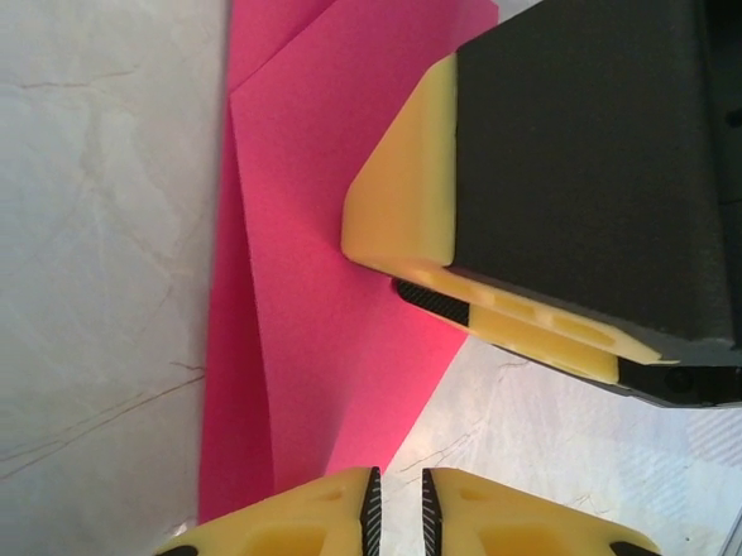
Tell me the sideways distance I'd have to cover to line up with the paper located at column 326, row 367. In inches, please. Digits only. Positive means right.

-0.7

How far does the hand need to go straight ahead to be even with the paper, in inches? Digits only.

1.1

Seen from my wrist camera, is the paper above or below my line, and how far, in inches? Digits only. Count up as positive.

+0.4

